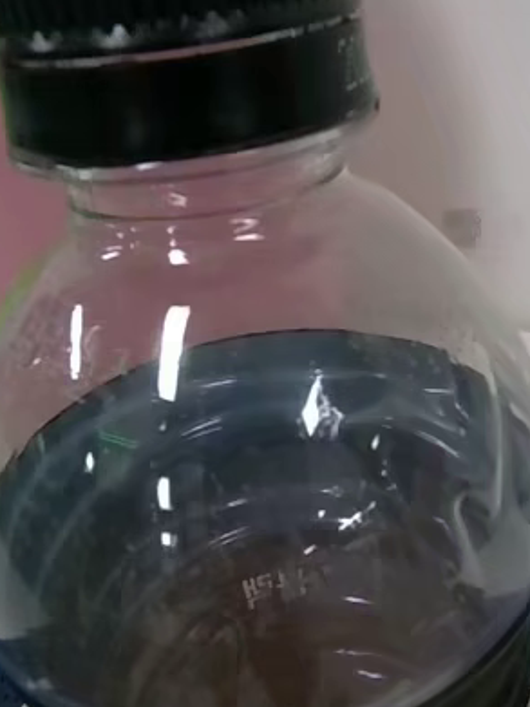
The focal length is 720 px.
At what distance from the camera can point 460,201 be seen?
0.990 ft

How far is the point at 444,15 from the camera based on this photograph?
0.878 feet

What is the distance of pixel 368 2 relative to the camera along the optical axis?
0.911 feet

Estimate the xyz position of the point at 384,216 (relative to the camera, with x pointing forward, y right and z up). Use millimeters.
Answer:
(309, 52, 59)

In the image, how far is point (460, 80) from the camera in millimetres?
277

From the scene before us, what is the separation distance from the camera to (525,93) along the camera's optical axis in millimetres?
269

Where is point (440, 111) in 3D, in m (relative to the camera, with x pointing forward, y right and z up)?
(0.287, 0.071, 0.098)

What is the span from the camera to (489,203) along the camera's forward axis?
297 mm

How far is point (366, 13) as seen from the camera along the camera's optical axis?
280 millimetres

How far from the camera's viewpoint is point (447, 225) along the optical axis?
309 millimetres

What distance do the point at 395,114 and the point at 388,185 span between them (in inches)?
1.18

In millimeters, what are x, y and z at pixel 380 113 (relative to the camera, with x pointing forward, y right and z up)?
(297, 48, 100)

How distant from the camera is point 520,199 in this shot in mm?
290
